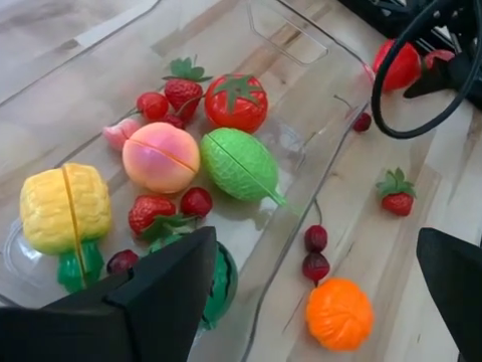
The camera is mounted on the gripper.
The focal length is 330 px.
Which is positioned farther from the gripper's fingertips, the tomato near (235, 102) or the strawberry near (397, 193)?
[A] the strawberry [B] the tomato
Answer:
A
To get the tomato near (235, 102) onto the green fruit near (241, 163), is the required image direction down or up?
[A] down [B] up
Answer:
A
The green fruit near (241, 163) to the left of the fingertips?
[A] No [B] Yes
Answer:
B
